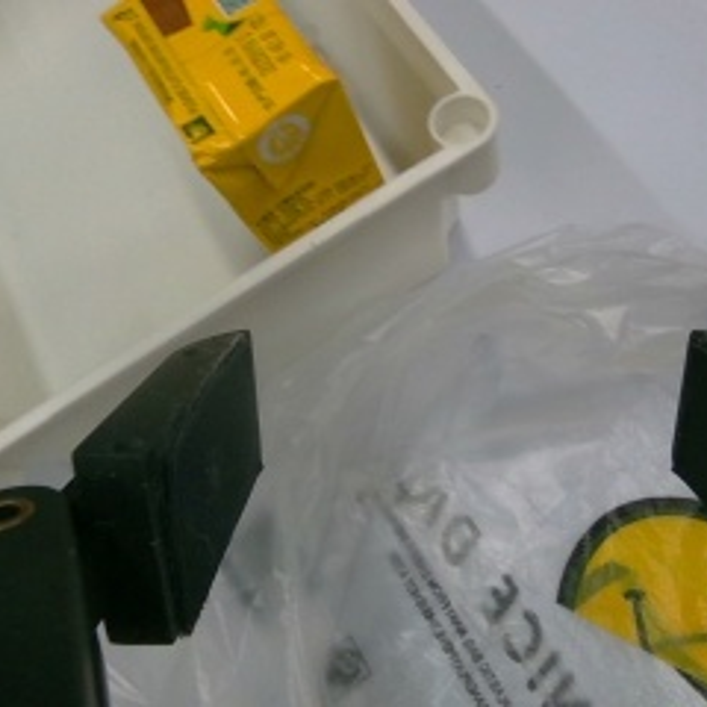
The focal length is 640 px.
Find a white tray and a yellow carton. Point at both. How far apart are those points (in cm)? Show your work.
White tray: pixel (86, 257), depth ≈ 27.9 cm
Yellow carton: pixel (248, 92), depth ≈ 15.2 cm
Gap in the image plane ≈ 11.0 cm
Depth gap = 27.9 − 15.2 = 12.7 cm
Distance = √(gap in the image plane² + depth gap²) = √(11.0² + 12.7²) = 16.8 cm
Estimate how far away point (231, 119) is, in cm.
15.1
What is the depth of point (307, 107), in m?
0.154
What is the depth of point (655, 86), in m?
0.257
